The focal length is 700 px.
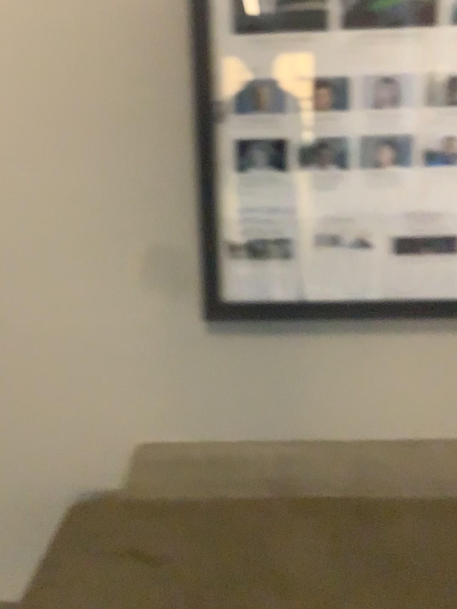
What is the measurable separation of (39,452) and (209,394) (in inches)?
21.3

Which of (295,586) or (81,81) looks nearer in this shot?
(295,586)

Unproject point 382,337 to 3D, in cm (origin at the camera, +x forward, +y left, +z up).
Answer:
(191, -42, -9)

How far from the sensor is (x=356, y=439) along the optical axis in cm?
201

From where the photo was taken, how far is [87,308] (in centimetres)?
195

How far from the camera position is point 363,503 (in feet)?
6.46

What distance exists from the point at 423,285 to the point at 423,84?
52cm

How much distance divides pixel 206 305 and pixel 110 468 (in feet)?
1.92

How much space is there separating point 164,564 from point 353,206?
101 cm

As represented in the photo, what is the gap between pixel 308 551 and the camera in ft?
5.83

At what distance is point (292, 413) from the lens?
2009 mm

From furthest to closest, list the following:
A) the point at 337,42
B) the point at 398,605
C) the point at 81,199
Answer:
1. the point at 81,199
2. the point at 337,42
3. the point at 398,605

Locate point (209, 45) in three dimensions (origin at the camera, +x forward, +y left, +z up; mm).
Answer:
(1715, 48, 651)

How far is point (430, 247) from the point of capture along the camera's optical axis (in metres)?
1.80

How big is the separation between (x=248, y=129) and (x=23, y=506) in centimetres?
131

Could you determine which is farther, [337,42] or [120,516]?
[120,516]

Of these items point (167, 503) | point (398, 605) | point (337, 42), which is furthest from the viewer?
point (167, 503)

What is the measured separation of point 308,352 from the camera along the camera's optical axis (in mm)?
1941

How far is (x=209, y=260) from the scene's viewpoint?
1.88 meters

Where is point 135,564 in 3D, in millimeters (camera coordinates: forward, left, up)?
(1761, 227, -636)

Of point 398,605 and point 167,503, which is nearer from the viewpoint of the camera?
point 398,605

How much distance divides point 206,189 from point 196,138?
0.45 feet

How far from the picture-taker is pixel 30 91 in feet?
5.84
